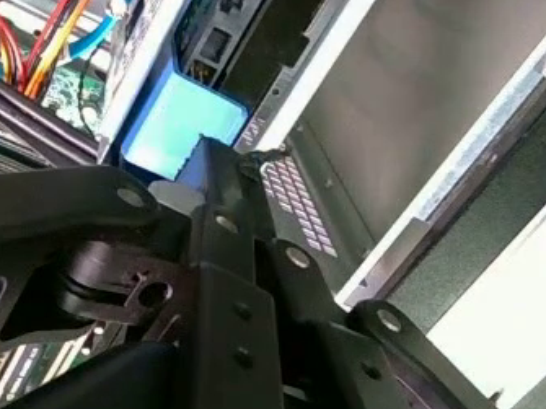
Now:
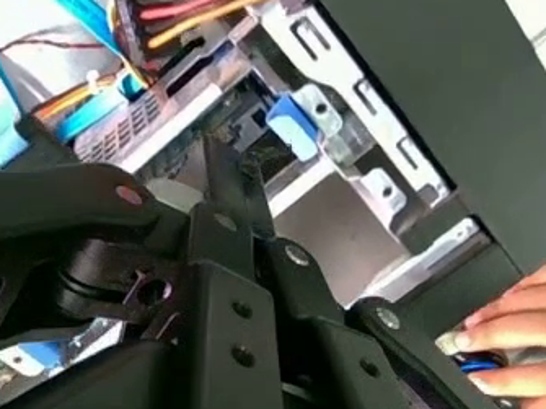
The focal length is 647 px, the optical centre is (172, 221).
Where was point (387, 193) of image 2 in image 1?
out of view
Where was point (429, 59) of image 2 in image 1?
out of view
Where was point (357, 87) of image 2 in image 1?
out of view
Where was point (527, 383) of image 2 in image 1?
out of view
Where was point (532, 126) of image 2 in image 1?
out of view
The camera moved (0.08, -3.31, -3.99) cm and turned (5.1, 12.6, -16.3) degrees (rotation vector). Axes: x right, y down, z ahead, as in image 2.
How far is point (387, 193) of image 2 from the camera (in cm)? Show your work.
Same point in image 1: out of view, so can't triangulate
Depth by eye ≈ 19.5 cm
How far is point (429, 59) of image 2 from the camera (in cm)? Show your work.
Same point in image 1: out of view, so can't triangulate
Depth by eye ≈ 16.1 cm
